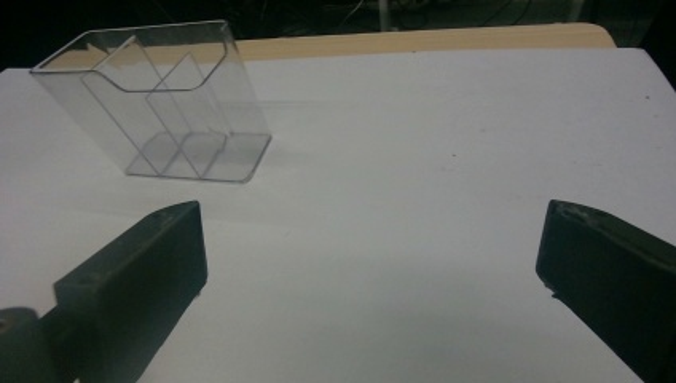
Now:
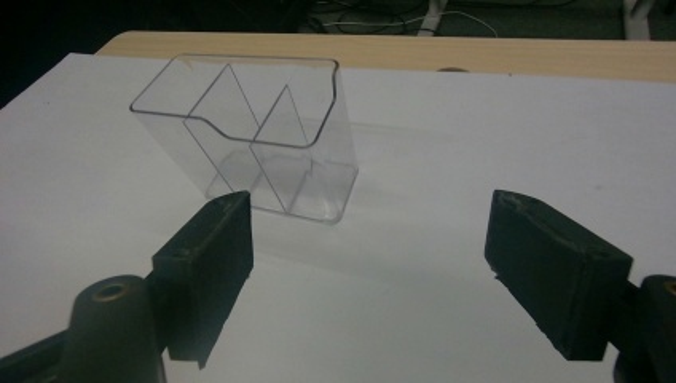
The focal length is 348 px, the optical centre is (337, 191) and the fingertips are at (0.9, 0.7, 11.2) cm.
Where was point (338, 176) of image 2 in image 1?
[251, 143]
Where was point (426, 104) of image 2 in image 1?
[338, 80]
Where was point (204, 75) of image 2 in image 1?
[110, 44]
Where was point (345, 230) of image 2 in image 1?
[255, 188]
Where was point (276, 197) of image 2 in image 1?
[191, 167]
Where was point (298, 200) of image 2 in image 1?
[213, 168]
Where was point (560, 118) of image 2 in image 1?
[453, 81]
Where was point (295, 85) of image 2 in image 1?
[198, 51]
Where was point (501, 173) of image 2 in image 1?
[398, 128]
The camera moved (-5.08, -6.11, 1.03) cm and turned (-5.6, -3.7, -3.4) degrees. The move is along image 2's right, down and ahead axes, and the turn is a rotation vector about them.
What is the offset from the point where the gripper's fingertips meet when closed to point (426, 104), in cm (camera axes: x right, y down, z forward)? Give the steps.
Match in image 1: (338, 80)
Lens distortion: small
Without the rotation = (338, 80) rotated by (5.6, 3.7, 3.4) degrees = (369, 42)
Disparity in y = 42 - 104 = -62 px
Pixels from centre = 42 - 191 = -149 px
Depth = (focal length * move down - pixels from centre * move ahead) / disparity = (348 * (-6.11) - (-149) * 1.03) / (-62) = (-2126.28 - (-153.47)) / (-62) = -1972.81 / (-62) = 31.8 cm
Right of the camera = (x - centre x) * depth / focal length = (426 - 337) * 31.8 / 348 = 8.1 cm
Down from the camera = (y - centre y) * depth / focal length = (104 - 191) * 31.8 / 348 = -8.0 cm
From the fingertips = (right, down, depth) - fingertips = (8.1, -8.0, 31.8) - (0.9, 0.7, 11.2) = (7.2, -8.7, 20.6) cm
Would closing now pinch that exact spot? no
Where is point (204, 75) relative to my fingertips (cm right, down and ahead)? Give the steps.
Match in image 1: (110, 44)
Lens distortion: small
Without the rotation = (110, 44) rotated by (5.6, 3.7, 3.4) degrees = (141, -4)
Disparity in y = -4 - 75 = -79 px
Pixels from centre = -4 - 191 = -195 px
Depth = (focal length * move down - pixels from centre * move ahead) / disparity = (348 * (-6.11) - (-195) * 1.03) / (-79) = (-2126.28 - (-200.85)) / (-79) = -1925.43 / (-79) = 24.4 cm
Right of the camera = (x - centre x) * depth / focal length = (204 - 337) * 24.4 / 348 = -9.3 cm
Down from the camera = (y - centre y) * depth / focal length = (75 - 191) * 24.4 / 348 = -8.1 cm
From the fingertips = (right, down, depth) - fingertips = (-9.3, -8.1, 24.4) - (0.9, 0.7, 11.2) = (-10.2, -8.8, 13.2) cm
Would closing now pinch that exact spot? no
